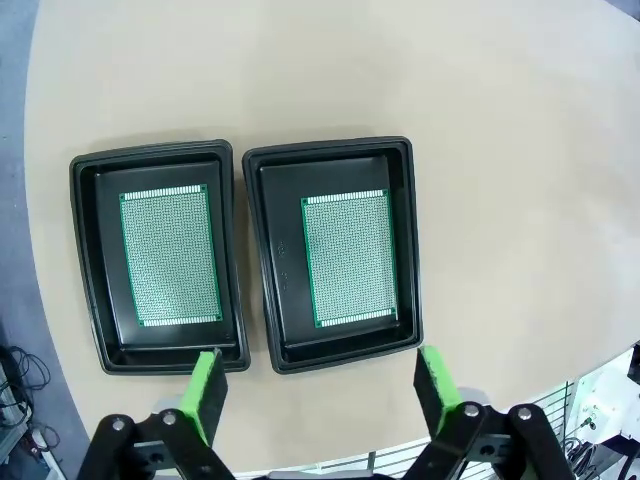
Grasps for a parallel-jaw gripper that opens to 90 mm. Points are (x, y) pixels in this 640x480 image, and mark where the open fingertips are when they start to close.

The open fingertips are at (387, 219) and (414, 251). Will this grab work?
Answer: No

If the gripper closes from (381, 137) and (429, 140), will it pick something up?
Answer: No

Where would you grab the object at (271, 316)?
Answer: [[382, 271], [424, 269]]

